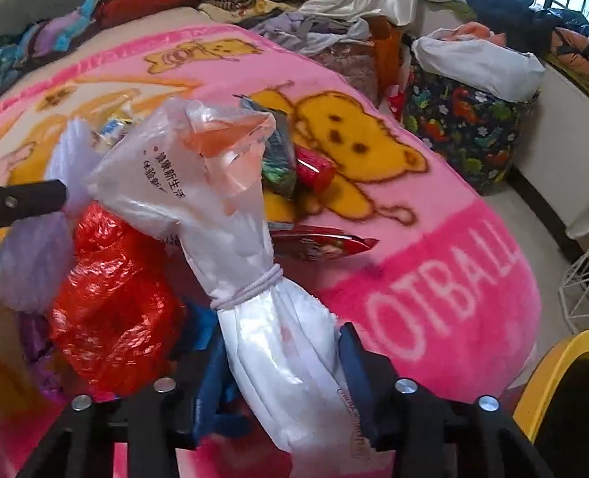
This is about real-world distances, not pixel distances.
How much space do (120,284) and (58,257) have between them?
4.4 cm

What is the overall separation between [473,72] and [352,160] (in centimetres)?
81.3

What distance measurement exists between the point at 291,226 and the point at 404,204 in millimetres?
112

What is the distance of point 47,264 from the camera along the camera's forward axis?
0.098m

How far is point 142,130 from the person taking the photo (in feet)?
0.296

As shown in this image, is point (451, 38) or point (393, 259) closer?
point (393, 259)

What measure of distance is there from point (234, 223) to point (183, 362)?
5.2 cm

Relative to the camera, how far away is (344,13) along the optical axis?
3.655 ft

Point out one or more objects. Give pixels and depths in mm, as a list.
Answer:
- patterned fabric basket [467, 133]: 837 mm
- crumpled red plastic bag [113, 289]: 97 mm
- white plastic bag [240, 213]: 103 mm
- red wrapper [325, 244]: 163 mm

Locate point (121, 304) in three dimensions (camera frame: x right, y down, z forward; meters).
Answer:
(-0.068, 0.025, 0.098)

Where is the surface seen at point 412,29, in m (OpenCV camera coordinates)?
(0.645, -1.148, 1.174)

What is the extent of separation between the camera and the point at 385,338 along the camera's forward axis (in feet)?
0.520

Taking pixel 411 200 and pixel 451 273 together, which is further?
pixel 411 200

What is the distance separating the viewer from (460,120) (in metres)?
0.827

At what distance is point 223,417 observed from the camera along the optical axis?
109 mm

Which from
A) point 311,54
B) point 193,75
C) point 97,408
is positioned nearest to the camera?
point 97,408

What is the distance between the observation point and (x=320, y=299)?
16.8cm

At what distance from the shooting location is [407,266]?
192 millimetres
